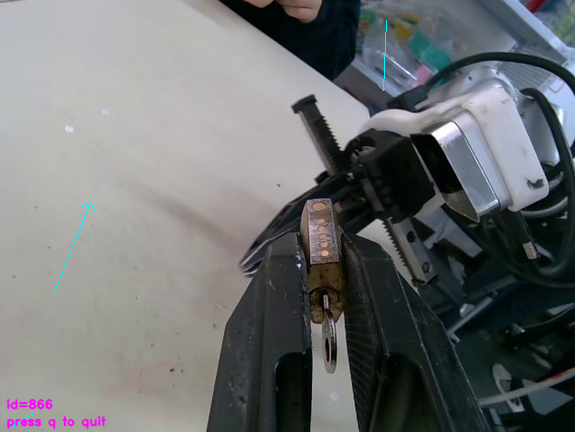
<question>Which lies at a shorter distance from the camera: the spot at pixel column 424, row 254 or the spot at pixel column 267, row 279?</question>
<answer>spot at pixel column 267, row 279</answer>
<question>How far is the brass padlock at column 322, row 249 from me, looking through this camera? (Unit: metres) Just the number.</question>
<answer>0.092</answer>
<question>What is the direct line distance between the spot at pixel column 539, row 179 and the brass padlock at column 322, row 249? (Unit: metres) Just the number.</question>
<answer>0.091</answer>
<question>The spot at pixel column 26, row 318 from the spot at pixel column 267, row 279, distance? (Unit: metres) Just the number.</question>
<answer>0.109</answer>
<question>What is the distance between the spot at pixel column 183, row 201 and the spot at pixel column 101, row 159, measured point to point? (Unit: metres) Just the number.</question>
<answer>0.052</answer>
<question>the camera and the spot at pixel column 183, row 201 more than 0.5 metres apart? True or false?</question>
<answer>false</answer>
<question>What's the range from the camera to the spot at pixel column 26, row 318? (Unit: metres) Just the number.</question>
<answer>0.129</answer>
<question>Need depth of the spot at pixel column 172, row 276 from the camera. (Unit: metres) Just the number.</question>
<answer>0.178</answer>
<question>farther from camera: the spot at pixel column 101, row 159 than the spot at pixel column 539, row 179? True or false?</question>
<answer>true</answer>
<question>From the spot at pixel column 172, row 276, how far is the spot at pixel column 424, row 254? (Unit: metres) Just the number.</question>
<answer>0.133</answer>
